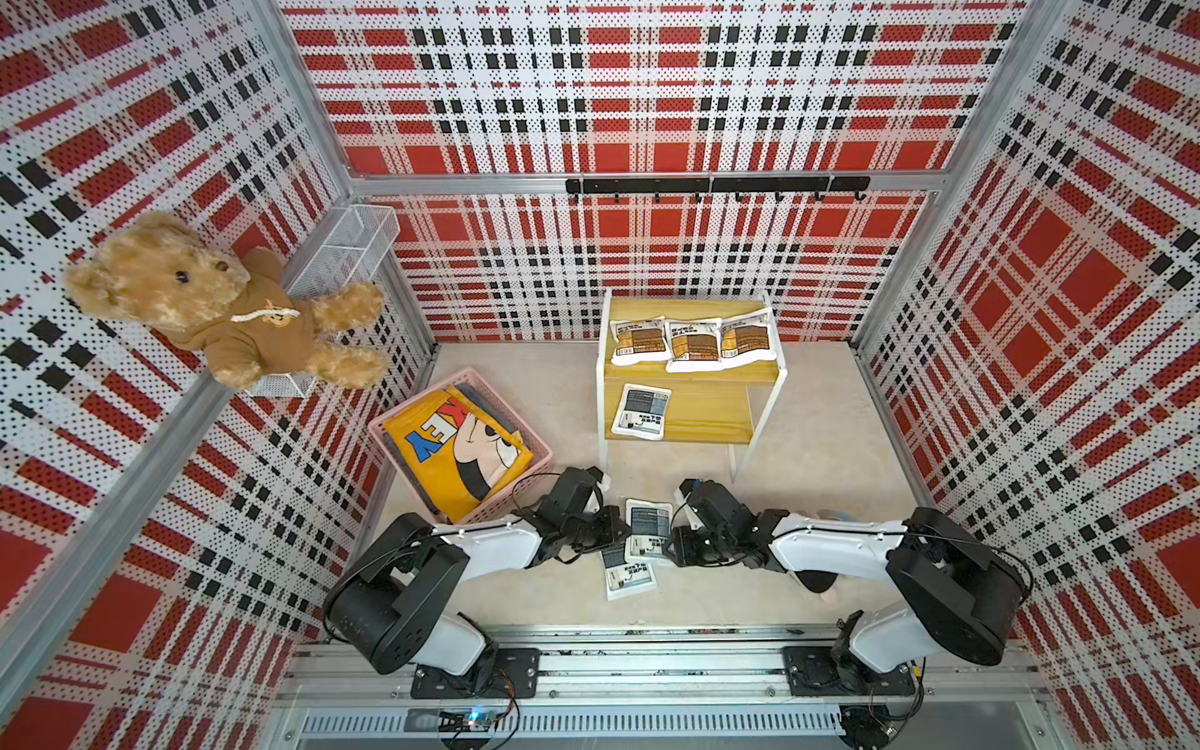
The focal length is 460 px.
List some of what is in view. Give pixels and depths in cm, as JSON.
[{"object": "brown teddy bear", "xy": [245, 315], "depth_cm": 55.5}, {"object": "black hook rail", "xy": [857, 185], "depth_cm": 90.6}]
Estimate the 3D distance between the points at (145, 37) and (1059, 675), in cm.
153.7
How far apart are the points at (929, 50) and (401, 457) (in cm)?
120.2
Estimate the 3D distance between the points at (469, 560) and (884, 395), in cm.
110.4
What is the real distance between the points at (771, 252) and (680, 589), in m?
0.770
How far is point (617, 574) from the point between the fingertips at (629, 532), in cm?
7.8
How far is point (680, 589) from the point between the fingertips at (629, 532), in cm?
13.7
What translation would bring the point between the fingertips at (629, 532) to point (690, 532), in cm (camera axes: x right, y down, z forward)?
10.6, -2.9, -9.0
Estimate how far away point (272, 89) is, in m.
0.743
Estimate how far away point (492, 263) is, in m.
1.092
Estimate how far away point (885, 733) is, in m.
0.695
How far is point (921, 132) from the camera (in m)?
0.865
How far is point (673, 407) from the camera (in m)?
0.920
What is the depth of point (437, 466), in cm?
91.9
